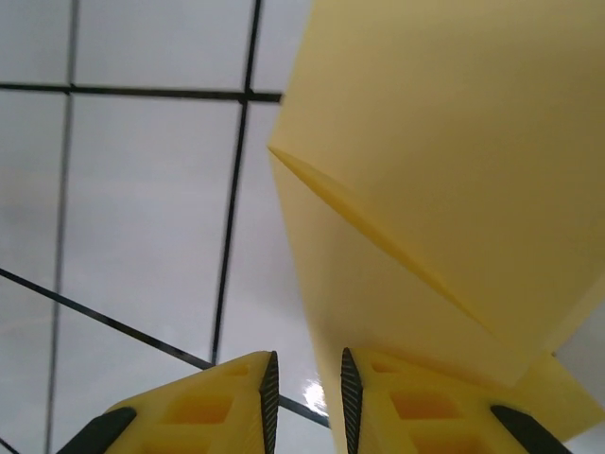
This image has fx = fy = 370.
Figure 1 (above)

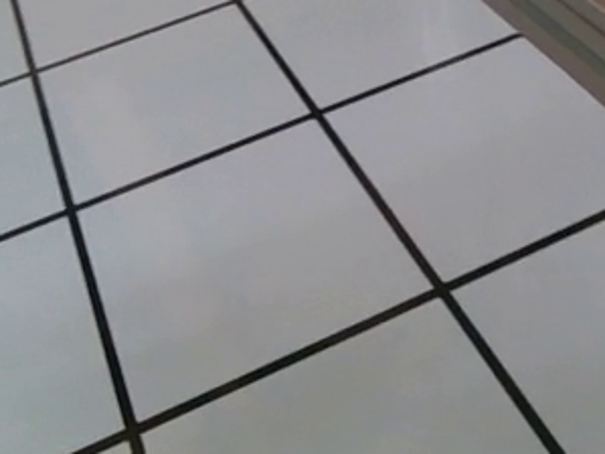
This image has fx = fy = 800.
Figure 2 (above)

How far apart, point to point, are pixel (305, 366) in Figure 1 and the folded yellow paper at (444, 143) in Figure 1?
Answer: 0.08 meters
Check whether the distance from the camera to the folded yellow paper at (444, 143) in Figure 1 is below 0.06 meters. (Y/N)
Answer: N
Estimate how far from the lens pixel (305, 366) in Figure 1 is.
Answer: 0.12 meters
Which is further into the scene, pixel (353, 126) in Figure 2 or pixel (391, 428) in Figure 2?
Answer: pixel (353, 126) in Figure 2
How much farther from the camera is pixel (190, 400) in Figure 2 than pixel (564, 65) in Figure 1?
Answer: 0.15 meters
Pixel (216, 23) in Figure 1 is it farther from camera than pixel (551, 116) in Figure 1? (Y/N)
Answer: Y
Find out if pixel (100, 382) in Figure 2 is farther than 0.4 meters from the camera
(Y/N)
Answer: N
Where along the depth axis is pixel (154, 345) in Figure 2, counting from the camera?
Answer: 0.25 meters
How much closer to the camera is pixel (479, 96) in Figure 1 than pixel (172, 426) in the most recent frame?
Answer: 0.14 meters
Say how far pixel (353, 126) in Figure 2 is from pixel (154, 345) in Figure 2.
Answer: 0.11 meters
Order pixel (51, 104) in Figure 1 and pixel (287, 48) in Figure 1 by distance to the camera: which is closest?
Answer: pixel (287, 48) in Figure 1
